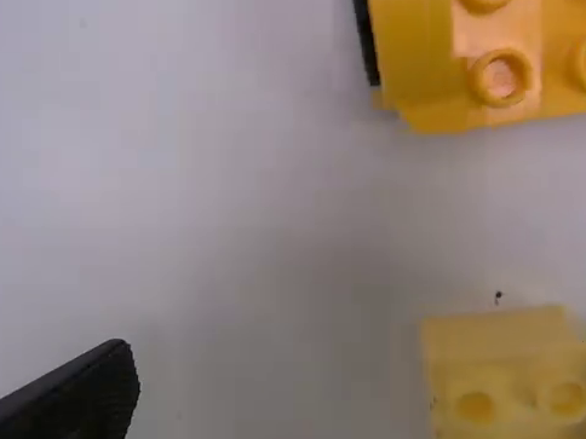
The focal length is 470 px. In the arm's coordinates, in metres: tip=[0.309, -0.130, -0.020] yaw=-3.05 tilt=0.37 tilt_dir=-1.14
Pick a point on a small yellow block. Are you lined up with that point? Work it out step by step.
Small yellow block: at (515, 362)
Where the gripper would land: (370, 338)
Error right in the image ~ 0.028 m
Error up in the image ~ 0.005 m (measured in the arm's xy plane; from this camera angle, the point appears below the landing spot)
Image right, in the arm's axes = (cos(yaw), sin(yaw)) = (cos(-3.05), sin(-3.05)) = (-0.996, -0.091)
Image up, in the arm's axes = (-sin(yaw), cos(yaw)) = (0.091, -0.996)
Move = error right * image right + error up * image up = 0.028 * (-0.996, -0.091) + 0.005 * (0.091, -0.996) = (-0.027, -0.008) m
Goal = tip + move = (0.309, -0.130) + (-0.027, -0.008) = (0.282, -0.138) m
Distance to move = sqrt((-0.027)**2 + (-0.008)**2) = 0.028 m
Lined up (within 0.02 m)? 0.028 >= 0.02, so no
